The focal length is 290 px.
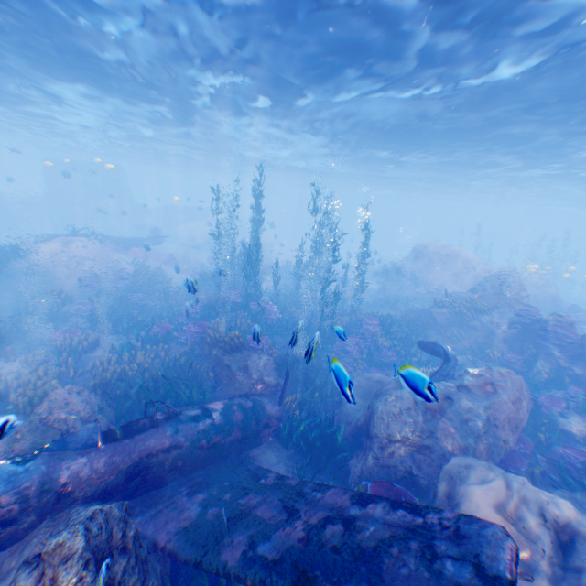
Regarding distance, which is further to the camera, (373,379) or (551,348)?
(551,348)

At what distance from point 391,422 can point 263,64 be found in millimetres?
15012

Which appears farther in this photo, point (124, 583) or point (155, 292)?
point (155, 292)

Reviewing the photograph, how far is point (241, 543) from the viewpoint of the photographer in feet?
15.0

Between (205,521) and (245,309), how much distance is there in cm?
1099

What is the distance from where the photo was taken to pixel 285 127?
2156 centimetres

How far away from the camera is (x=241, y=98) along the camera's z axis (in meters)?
17.0

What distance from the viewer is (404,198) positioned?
58906 mm

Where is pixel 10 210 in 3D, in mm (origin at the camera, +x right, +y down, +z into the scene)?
(-33140, -9722, 34375)

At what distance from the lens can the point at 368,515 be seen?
4.62m

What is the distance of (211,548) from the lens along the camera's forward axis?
180 inches

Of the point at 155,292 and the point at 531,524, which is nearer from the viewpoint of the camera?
the point at 531,524

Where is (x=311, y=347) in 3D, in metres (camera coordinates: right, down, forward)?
(0.35, 1.00, 5.39)

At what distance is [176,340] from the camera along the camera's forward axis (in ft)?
45.2

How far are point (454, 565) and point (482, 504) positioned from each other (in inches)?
87.3

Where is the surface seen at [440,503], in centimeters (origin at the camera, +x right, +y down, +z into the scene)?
(277, 394, 549)

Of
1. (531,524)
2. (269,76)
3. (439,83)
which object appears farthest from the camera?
(269,76)

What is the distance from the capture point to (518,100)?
45.4 ft

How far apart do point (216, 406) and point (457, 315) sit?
14279mm

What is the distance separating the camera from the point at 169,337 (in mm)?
13414

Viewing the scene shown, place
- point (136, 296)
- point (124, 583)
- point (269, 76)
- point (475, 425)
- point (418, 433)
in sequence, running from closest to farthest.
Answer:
point (124, 583) → point (418, 433) → point (475, 425) → point (269, 76) → point (136, 296)

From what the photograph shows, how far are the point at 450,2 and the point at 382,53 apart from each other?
3.12 meters

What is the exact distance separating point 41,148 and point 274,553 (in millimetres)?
59114
